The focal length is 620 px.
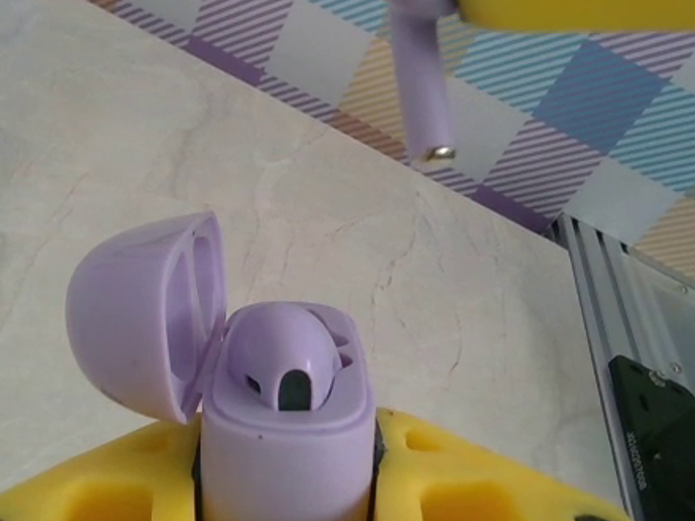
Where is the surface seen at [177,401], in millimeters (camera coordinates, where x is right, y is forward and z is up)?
(-20, 73, -17)

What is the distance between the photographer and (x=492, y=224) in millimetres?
594

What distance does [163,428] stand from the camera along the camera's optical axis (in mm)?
81

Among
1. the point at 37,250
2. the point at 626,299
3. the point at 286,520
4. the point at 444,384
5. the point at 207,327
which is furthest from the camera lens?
the point at 626,299

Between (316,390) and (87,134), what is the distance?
1.333ft

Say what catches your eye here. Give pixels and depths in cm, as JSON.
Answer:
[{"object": "aluminium frame rail", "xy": [607, 296], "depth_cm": 59.2}, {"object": "lilac charging case", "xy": [278, 477], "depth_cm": 6.4}]

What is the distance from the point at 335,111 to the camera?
0.66m

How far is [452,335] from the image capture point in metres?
0.44

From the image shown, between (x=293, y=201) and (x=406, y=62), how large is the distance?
0.40 metres

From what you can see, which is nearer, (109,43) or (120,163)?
(120,163)

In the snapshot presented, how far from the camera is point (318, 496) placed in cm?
6.5

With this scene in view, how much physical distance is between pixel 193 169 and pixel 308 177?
10.2cm

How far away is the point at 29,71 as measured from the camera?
1.435ft

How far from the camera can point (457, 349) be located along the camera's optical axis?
0.43m

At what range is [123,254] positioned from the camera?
7.2cm

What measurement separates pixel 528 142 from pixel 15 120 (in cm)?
48.5

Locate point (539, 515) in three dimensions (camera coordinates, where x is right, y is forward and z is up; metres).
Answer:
(0.019, 0.065, -0.025)

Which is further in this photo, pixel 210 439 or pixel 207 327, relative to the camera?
pixel 207 327
